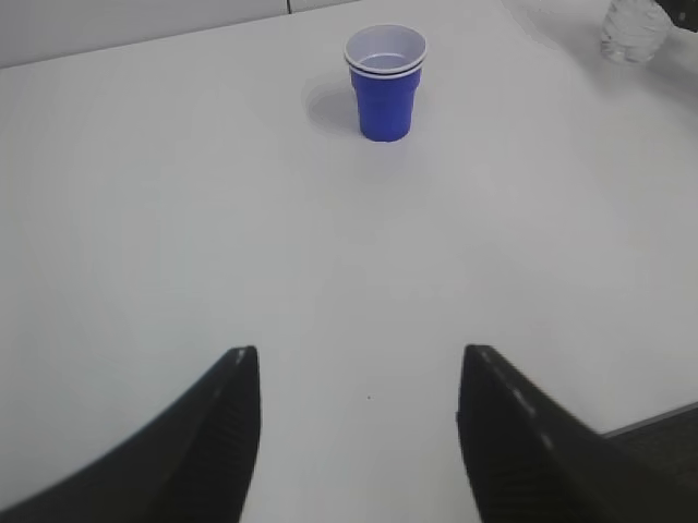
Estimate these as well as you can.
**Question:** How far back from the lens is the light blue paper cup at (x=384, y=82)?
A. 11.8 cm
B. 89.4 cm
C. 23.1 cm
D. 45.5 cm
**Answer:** D

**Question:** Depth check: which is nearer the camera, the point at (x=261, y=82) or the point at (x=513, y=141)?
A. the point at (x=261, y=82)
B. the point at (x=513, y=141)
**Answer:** B

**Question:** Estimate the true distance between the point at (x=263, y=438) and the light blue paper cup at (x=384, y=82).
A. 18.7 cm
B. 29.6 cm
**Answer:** B

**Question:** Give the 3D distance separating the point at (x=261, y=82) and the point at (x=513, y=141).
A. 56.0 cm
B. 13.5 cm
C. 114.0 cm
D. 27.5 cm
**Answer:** D

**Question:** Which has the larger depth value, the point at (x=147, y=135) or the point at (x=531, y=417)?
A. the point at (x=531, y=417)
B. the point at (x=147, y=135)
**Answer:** B

